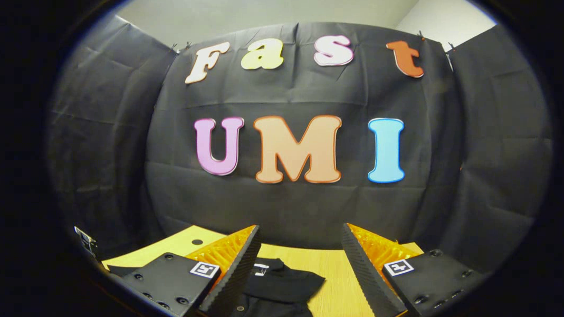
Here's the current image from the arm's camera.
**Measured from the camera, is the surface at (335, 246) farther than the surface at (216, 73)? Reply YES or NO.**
NO

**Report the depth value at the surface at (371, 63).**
around 0.675 m

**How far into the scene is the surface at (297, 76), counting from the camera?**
around 0.758 m

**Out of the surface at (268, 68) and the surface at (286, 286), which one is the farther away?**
the surface at (268, 68)

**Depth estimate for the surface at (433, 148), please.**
around 0.595 m

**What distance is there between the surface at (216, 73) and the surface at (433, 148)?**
around 1.195 m

